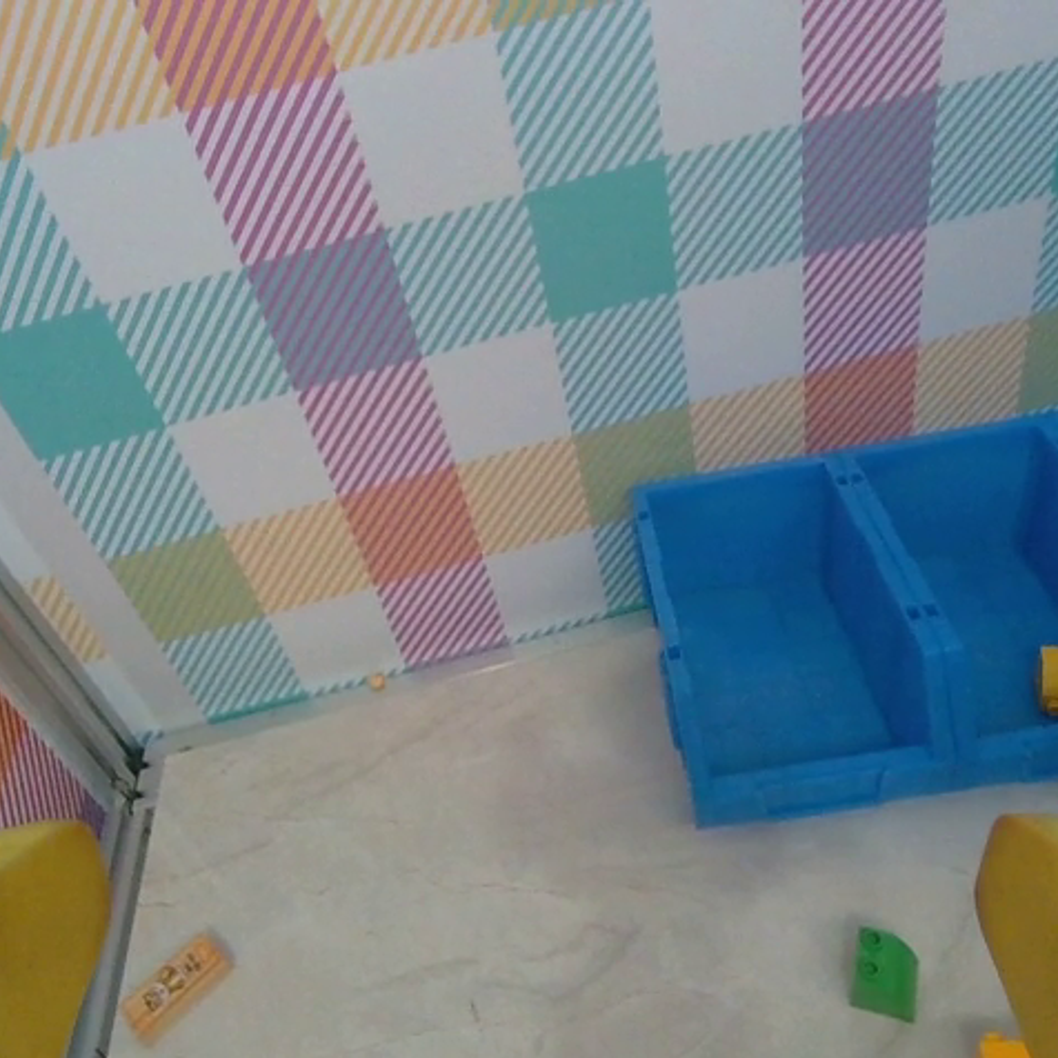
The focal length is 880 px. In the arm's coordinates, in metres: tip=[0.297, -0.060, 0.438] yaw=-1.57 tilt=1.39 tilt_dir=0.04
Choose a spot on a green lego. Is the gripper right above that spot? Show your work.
Green lego: pixel (887, 967)
Where the gripper would land: below the picture
Gap right in the picture ≈ 0.115 m
Gap up in the picture ≈ 0.173 m
Picture right, in the arm's axes = (cos(yaw), sin(yaw)) = (cos(-1.57), sin(-1.57)) = (0.001, -1.000)
Picture up, in the arm's axes = (-sin(yaw), cos(yaw)) = (1.000, 0.001)
Move = gap right · picture right + gap up · picture up = 0.115 · (0.001, -1.000) + 0.173 · (1.000, 0.001) = (0.173, -0.115) m
Target = tip + move = (0.297, -0.060) + (0.173, -0.115) = (0.470, -0.175) m
Distance to move = √(0.173² + (-0.115)²) = 0.208 m
Lined up (within 0.02 m)? 0.208 ≥ 0.02, so no
